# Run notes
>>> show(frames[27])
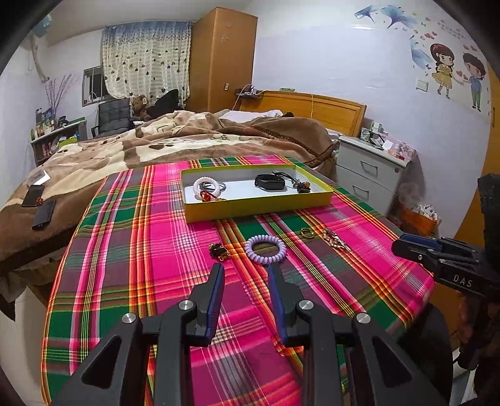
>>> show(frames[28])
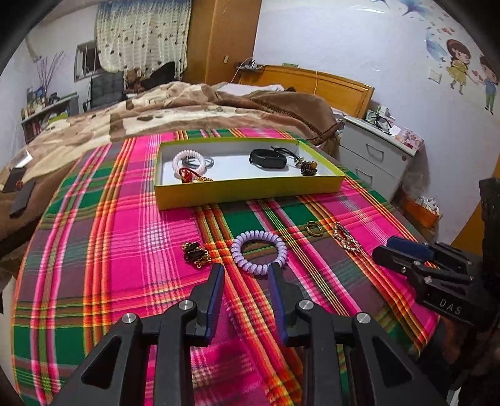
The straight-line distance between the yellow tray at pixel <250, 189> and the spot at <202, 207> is 6.3 cm.
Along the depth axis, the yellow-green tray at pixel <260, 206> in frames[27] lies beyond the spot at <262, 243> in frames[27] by 4.8 cm.
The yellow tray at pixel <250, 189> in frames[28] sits 23.5 cm from the camera.
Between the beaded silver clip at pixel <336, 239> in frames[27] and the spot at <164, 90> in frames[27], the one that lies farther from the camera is the spot at <164, 90> in frames[27].
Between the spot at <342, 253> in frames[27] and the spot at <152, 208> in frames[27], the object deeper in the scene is the spot at <152, 208> in frames[27].
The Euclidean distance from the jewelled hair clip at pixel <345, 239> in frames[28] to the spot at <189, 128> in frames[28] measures 65.8 cm.
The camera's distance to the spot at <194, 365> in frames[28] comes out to 10.0 cm.
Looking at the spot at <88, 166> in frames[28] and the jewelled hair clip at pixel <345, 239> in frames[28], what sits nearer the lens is the jewelled hair clip at pixel <345, 239> in frames[28].
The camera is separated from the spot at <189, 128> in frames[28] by 64.4 cm.
